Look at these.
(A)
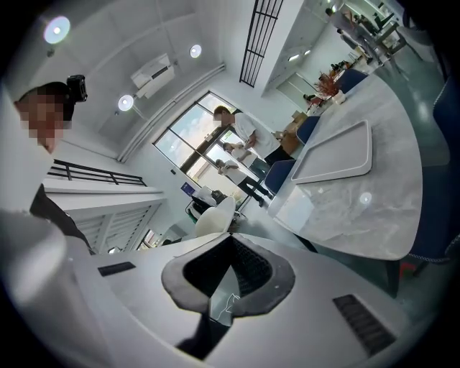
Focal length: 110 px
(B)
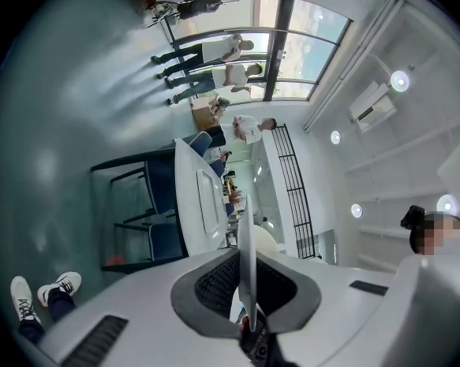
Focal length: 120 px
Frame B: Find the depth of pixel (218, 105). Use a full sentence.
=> The distance from the camera to pixel (218, 105) is 3.32 m.
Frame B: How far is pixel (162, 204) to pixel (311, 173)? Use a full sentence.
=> The real-world distance between pixel (162, 204) and pixel (311, 173) is approximately 5.32 m.
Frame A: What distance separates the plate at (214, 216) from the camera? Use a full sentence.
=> The scene depth at the plate at (214, 216) is 0.21 m.
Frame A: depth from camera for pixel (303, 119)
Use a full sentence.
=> By my estimate, pixel (303, 119) is 3.10 m from the camera.
